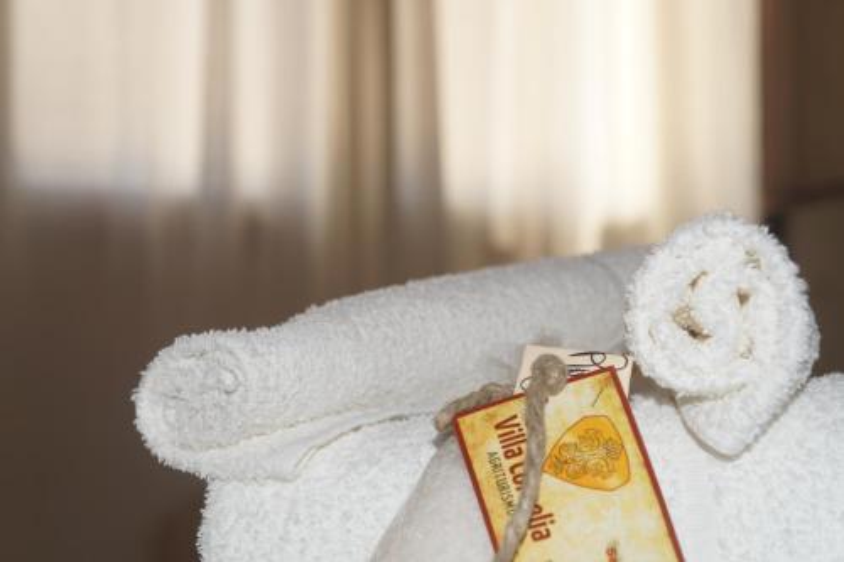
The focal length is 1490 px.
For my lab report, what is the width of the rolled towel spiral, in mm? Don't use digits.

Eighty-two millimetres

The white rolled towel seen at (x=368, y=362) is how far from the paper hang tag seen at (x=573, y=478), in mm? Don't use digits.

One hundred thirty-three millimetres

